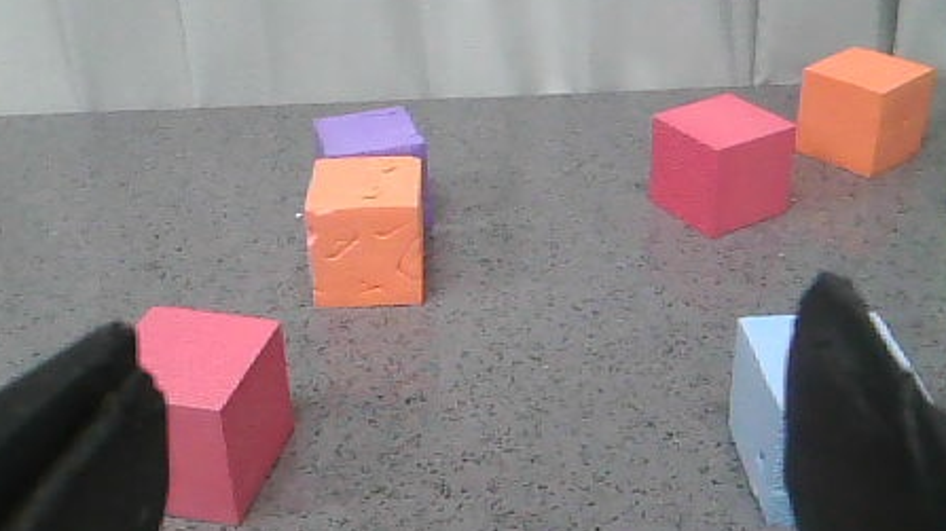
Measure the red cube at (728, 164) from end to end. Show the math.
Real size ≈ 8.2 cm
Edges: (653, 162), (790, 167)
Size in the image = sqrt((790 - 653)^2 + (167 - 162)^2) = 137 px
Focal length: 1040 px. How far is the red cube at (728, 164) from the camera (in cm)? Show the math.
Depth = focal length * real size / size in the image = 1040 * 8.2 / 137 = 62.2 cm
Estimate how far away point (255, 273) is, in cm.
60.4
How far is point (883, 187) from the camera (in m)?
0.672
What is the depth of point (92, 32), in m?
0.803
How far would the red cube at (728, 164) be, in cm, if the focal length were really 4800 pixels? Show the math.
Depth = focal length * real size / size in the image = 4800 * 8.2 / 137 = 287.3 cm
